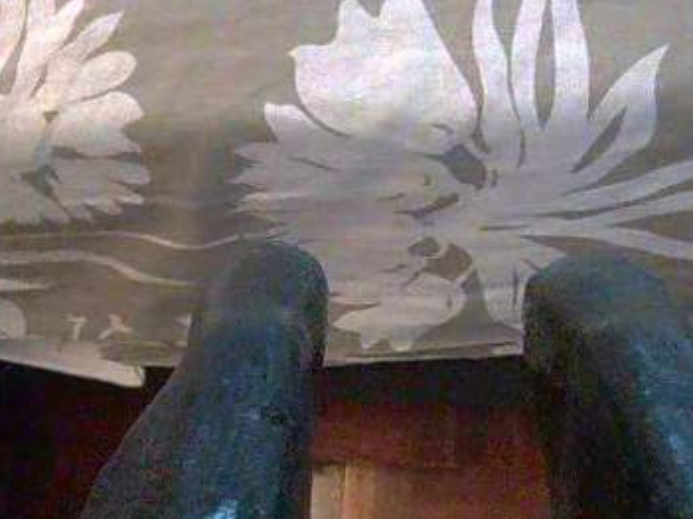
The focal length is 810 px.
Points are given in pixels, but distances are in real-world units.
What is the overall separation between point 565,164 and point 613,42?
3.9 cm

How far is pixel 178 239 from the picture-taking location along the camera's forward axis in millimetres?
292

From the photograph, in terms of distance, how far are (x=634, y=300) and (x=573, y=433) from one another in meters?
0.015

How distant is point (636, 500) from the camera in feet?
0.210

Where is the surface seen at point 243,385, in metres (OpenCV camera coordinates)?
(-0.009, 0.011, 0.068)

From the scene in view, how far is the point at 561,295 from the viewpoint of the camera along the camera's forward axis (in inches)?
3.45

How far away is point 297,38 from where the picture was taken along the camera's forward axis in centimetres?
23.4

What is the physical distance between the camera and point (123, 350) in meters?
0.381

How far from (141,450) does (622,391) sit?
0.135ft

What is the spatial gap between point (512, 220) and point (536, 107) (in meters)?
0.047

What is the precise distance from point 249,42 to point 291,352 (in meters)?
0.179

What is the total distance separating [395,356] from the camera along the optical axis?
0.354m

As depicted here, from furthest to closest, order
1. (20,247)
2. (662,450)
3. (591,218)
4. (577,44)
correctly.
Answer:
(20,247) → (591,218) → (577,44) → (662,450)

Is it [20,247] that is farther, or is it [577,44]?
[20,247]

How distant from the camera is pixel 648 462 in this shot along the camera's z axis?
0.207ft

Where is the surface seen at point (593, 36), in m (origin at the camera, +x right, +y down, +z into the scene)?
(0.069, -0.062, 0.219)

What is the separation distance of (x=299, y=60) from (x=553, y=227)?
0.332ft

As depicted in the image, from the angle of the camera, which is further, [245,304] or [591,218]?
[591,218]

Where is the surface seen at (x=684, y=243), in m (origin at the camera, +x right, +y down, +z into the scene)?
(0.114, -0.005, 0.265)

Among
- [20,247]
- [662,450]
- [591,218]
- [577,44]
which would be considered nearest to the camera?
[662,450]

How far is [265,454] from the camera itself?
0.205ft

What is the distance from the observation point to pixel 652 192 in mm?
245
